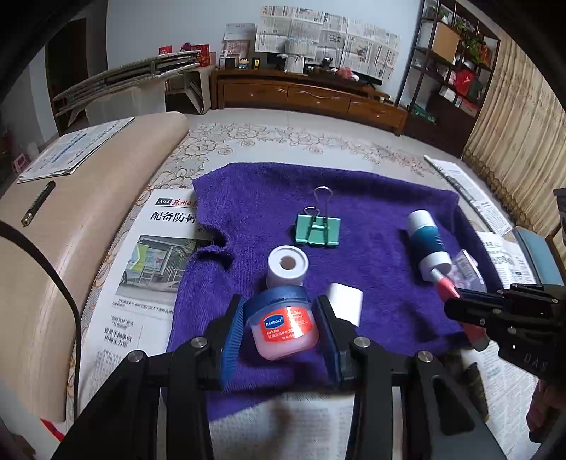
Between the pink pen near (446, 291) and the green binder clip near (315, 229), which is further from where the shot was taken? the green binder clip
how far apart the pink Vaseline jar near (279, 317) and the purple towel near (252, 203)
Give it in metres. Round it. 0.15 metres
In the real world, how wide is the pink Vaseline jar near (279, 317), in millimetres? 32 millimetres
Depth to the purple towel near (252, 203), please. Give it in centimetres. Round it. 22 centimetres
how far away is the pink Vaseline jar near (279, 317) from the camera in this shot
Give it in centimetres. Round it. 10 centimetres
